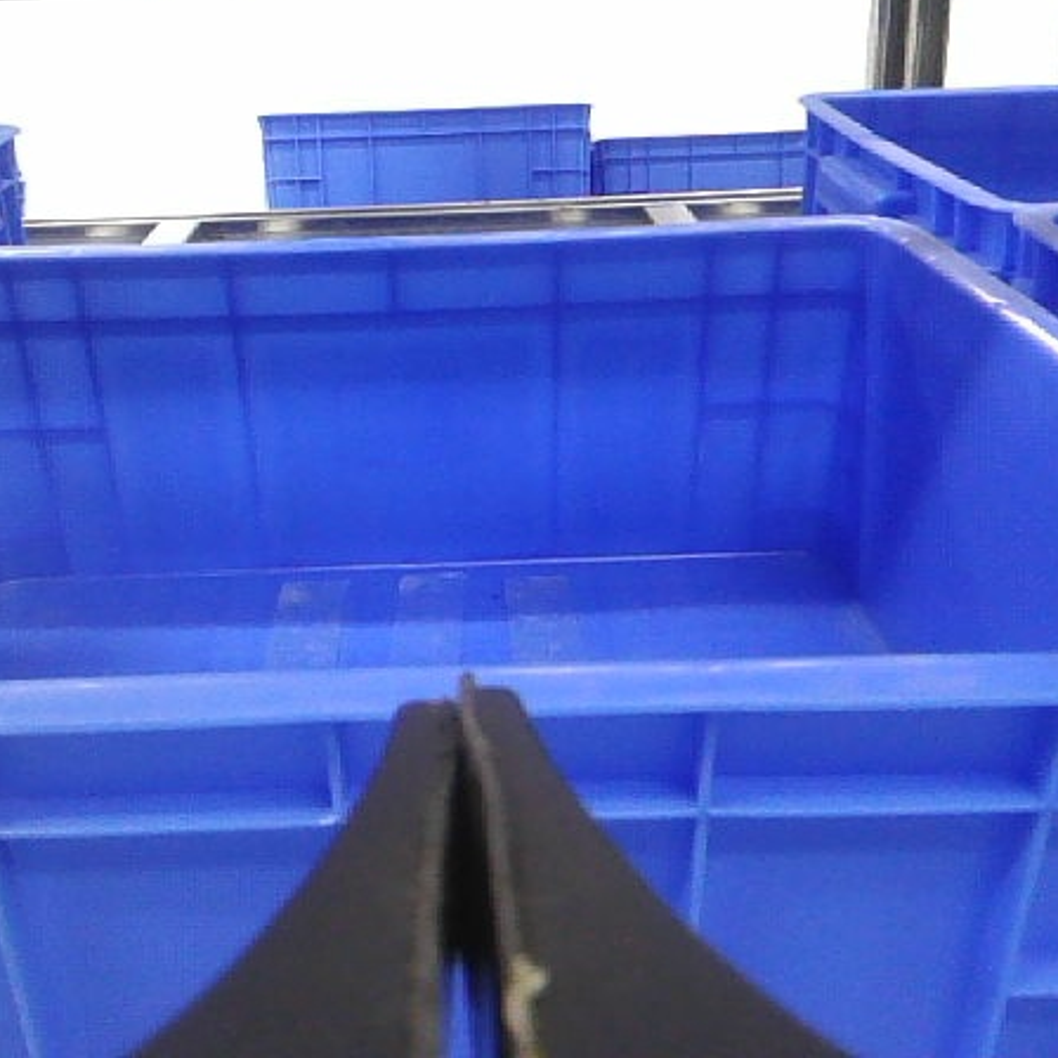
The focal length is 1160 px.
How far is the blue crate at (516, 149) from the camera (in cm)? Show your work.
Real size ≈ 42.5 cm
Edges: (264, 162), (588, 150)
Apparent size = √((588 − 264)² + (162 − 150)²) = 324 px
Distance from the camera = focal length × real size / apparent size = 1160 × 42.5 / 324 = 152.2 cm
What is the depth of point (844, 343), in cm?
50.5
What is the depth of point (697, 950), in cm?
7.2
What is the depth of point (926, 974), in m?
0.241
